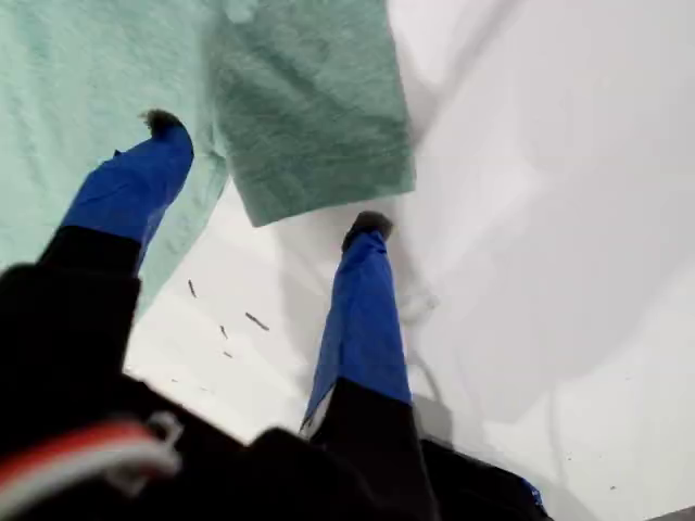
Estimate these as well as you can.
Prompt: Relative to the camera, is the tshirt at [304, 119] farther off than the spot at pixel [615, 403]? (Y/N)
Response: N.

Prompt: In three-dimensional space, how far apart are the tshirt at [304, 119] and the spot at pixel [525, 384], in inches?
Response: 6.2 inches.

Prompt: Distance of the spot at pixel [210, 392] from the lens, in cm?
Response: 35.4 centimeters.

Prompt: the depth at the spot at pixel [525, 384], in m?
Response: 0.250 meters.

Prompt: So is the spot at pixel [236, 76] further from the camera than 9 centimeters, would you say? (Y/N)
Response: Y.

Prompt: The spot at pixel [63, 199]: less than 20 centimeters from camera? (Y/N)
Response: N.

